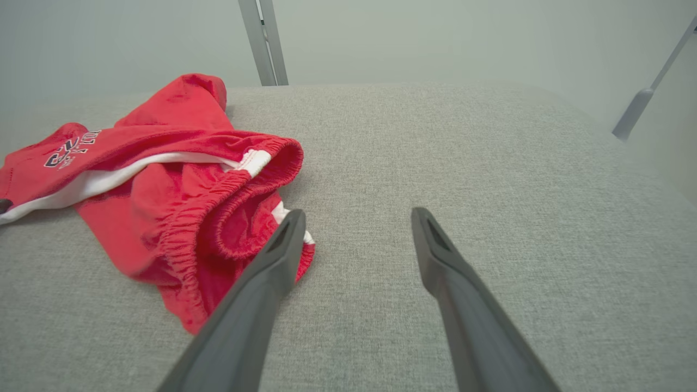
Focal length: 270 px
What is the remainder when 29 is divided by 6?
The remainder is 5.
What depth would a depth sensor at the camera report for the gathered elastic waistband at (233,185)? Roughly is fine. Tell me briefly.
Depth: 0.16 m.
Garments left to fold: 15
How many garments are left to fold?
There are 15 garments left to fold.
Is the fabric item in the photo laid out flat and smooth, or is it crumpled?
The fabric item is crumpled.
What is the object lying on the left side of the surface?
It is a red garment with white trim.
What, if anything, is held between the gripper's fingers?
Nothing is held between the gripper's fingers.
